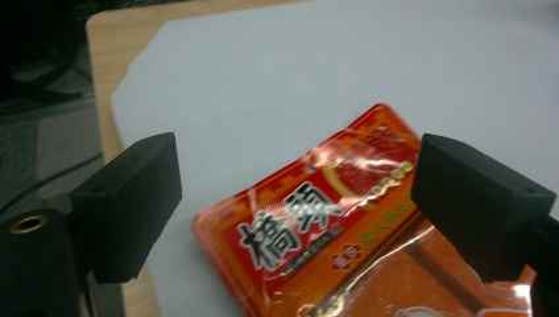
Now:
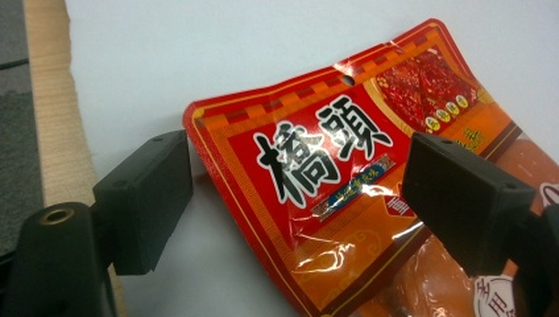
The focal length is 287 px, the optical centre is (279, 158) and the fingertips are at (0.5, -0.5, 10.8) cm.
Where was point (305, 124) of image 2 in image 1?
[275, 210]
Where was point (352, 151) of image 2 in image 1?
[310, 224]
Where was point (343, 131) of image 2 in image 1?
[303, 210]
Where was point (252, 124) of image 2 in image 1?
[237, 218]
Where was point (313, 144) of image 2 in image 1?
[281, 224]
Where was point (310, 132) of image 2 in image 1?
[278, 216]
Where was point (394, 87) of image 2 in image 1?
[348, 166]
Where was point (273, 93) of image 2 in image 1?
[252, 192]
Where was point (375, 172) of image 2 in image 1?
[327, 238]
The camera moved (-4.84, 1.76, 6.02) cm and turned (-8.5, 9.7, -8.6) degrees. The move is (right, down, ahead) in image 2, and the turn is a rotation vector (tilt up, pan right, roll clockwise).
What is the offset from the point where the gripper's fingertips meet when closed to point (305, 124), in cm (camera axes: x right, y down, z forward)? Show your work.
In image 1: (275, 210)
Lens distortion: small
With the camera's turn undone = (275, 210) rotated by (8.5, -9.7, 8.6) degrees = (222, 163)
Shift in x = 222 - 305 = -83 px
Pixels from centre = 222 - 279 = -57 px
Depth = (focal length * move right - pixels from centre * move ahead) / shift = (287 * (-4.84) - (-57) * 6.02) / (-83) = (-1389.08 - (-343.14)) / (-83) = -1045.94 / (-83) = 12.6 cm
Right of the camera = (x - centre x) * depth / focal length = (305 - 279) * 12.6 / 287 = 1.1 cm
Down from the camera = (y - centre y) * depth / focal length = (124 - 158) * 12.6 / 287 = -1.5 cm
Offset = (right, down, depth) - fingertips = (1.1, -1.5, 12.6) - (0.5, -0.5, 10.8) = (0.6, -1.0, 1.8) cm
Between the fingers? no
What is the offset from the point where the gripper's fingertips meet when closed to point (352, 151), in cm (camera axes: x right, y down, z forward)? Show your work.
In image 1: (310, 224)
Lens distortion: small
With the camera's turn undone = (310, 224) rotated by (8.5, -9.7, 8.6) degrees = (254, 181)
Shift in x = 254 - 352 = -98 px
Pixels from centre = 254 - 279 = -25 px
Depth = (focal length * move right - pixels from centre * move ahead) / shift = (287 * (-4.84) - (-25) * 6.02) / (-98) = (-1389.08 - (-150.5)) / (-98) = -1238.58 / (-98) = 12.6 cm
Right of the camera = (x - centre x) * depth / focal length = (352 - 279) * 12.6 / 287 = 3.2 cm
Down from the camera = (y - centre y) * depth / focal length = (151 - 158) * 12.6 / 287 = -0.3 cm
Offset = (right, down, depth) - fingertips = (3.2, -0.3, 12.6) - (0.5, -0.5, 10.8) = (2.7, 0.2, 1.8) cm
Between the fingers? no
